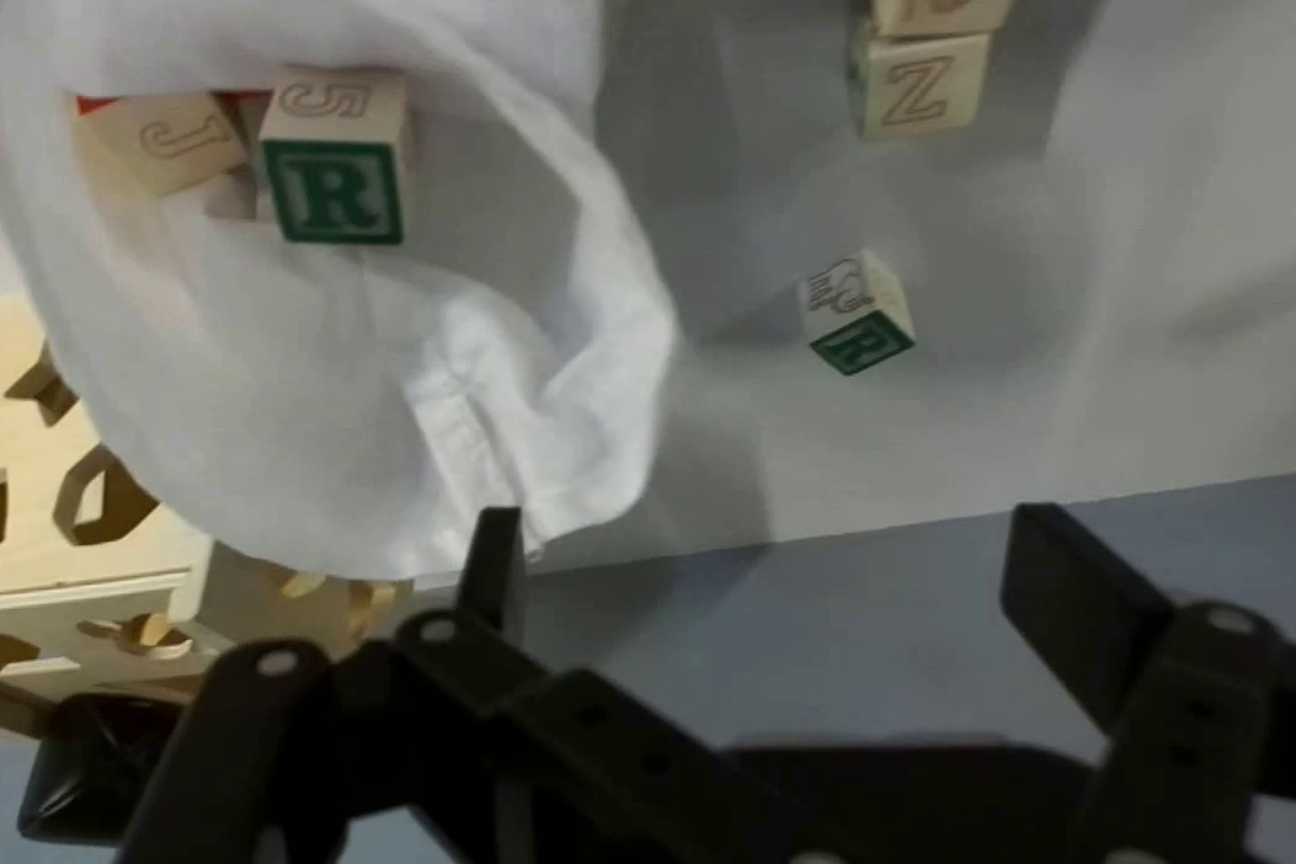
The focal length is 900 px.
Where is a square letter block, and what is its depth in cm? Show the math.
Location: (332, 136)
Edge pixels: (334, 242), (337, 70)
Span in the image = sqrt((337 - 334)^2 + (242 - 70)^2) = 172 px
Real span ≈ 3.8 cm
Depth = focal length * real span / span in the image = 900 * 3.8 / 172 = 19.9 cm
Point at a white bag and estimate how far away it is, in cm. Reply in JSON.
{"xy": [339, 394], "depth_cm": 22.0}
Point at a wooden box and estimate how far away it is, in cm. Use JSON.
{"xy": [21, 591], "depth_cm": 26.5}
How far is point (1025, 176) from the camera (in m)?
0.306
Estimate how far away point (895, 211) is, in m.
0.317
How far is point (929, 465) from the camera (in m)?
0.471
